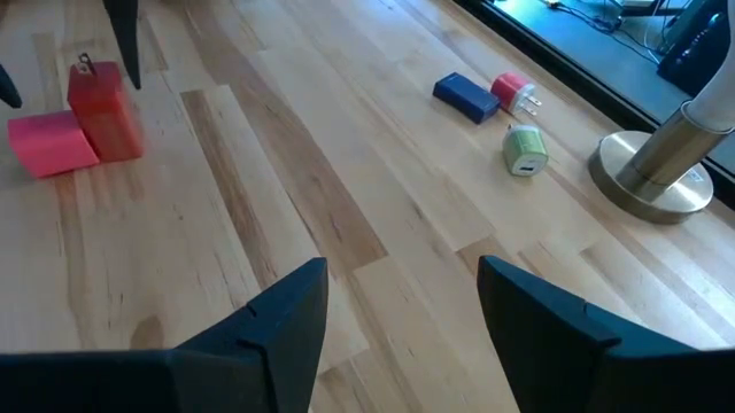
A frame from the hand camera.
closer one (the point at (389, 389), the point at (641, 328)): the point at (641, 328)
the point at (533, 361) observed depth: 7.7cm
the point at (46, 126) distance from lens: 24.5cm
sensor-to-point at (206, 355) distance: 4.2cm
